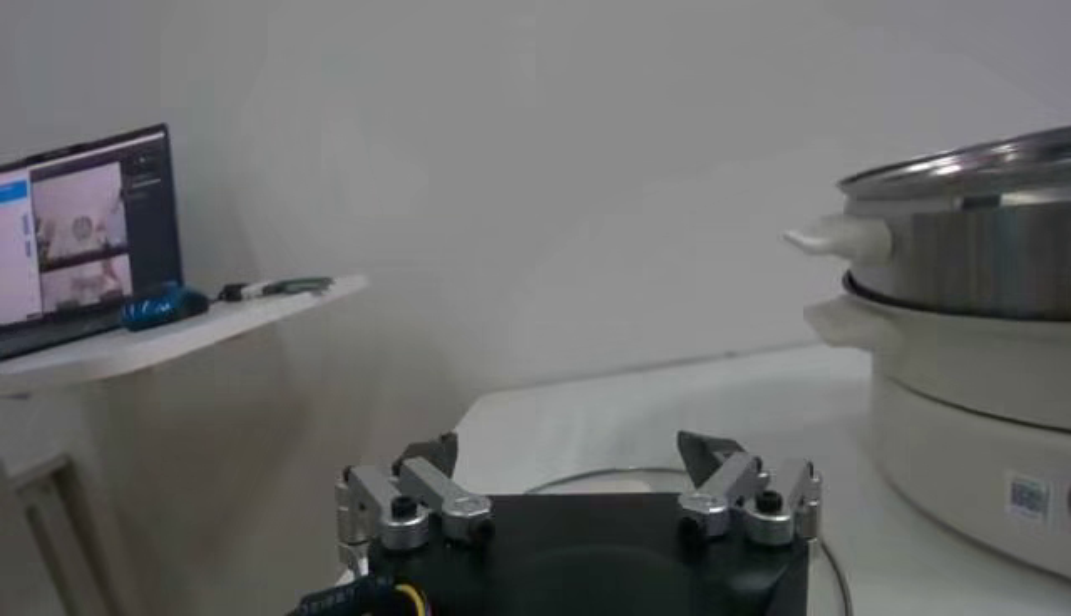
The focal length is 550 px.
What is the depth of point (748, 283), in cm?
71.6
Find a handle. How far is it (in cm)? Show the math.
Location: (854, 238)
Opposite edges: (789, 231), (890, 244)
Apparent span = √((890 − 789)² + (244 − 231)²) = 102 px
True span ≈ 6.7 cm
Depth = focal length × true span / apparent span = 550 × 6.7 / 102 = 36.1 cm
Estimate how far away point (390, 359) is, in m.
0.832
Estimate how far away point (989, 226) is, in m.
0.263
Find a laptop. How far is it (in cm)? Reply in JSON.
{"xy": [87, 193], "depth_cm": 75.6}
